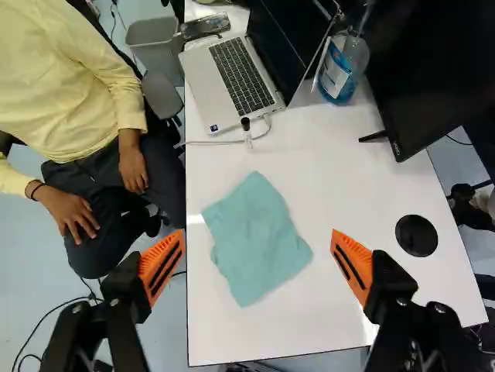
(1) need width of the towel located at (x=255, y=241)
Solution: 7.6 inches
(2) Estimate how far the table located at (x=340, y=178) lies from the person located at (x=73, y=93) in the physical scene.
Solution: 31.4 inches
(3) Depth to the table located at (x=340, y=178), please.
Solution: 17.4 inches
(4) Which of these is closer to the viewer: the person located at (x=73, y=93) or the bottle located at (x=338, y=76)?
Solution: The bottle
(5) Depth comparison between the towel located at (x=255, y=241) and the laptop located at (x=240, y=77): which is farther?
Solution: The laptop
